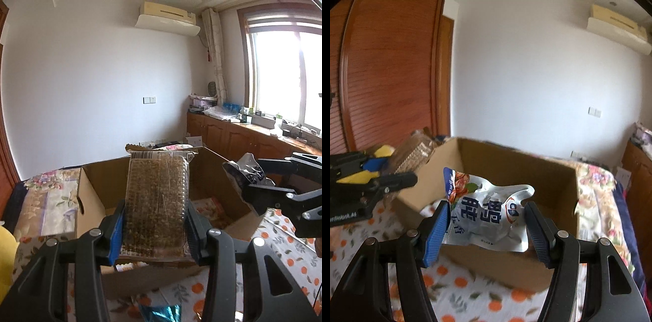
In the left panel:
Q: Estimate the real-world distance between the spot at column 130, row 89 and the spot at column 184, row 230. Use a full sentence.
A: The actual distance between the spot at column 130, row 89 and the spot at column 184, row 230 is close to 188.3 cm.
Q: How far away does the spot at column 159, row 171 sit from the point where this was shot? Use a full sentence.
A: Looking through the camera, the spot at column 159, row 171 is about 10.8 cm away.
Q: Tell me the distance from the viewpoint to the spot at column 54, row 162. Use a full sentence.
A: Measured from the camera, the spot at column 54, row 162 is 157.9 cm away.
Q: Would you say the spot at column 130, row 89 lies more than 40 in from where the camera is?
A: Yes
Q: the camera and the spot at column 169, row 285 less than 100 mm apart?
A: No
